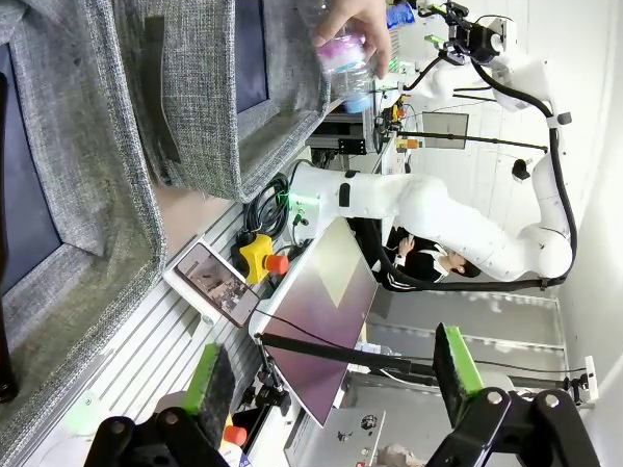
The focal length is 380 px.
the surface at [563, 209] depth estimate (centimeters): 61
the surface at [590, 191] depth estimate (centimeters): 292
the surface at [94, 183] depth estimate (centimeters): 25
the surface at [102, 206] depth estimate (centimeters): 26
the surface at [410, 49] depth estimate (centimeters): 297
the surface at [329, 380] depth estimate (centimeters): 97
